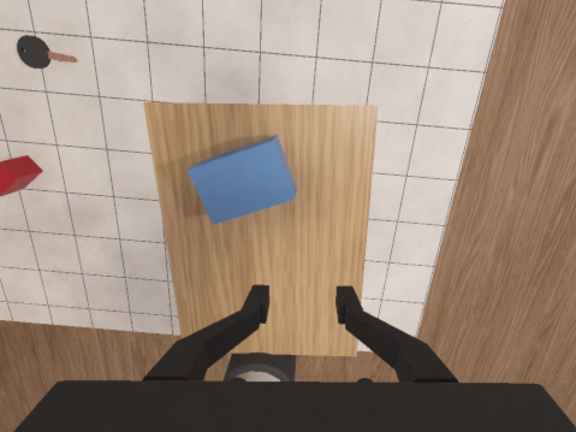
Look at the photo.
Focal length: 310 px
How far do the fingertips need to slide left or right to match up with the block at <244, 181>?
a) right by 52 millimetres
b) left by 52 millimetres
b
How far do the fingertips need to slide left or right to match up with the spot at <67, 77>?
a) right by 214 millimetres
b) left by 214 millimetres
b
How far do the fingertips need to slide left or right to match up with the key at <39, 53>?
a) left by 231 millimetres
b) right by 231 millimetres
a
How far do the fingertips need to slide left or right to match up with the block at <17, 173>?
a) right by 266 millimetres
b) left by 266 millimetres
b
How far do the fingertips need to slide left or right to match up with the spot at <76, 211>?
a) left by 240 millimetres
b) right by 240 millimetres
a
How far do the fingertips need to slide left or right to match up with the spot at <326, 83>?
right by 20 millimetres
